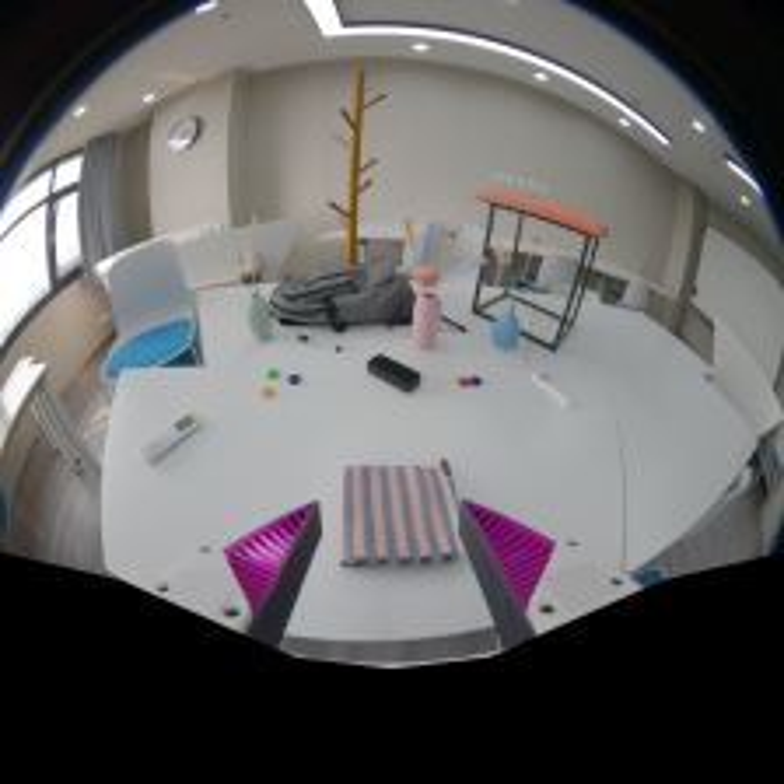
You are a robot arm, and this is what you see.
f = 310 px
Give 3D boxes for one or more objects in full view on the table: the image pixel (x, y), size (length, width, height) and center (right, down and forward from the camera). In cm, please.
striped folded cloth: [390, 512], [17.8, 17.2, 2.5], [1.2, 19.0, 45.5] cm

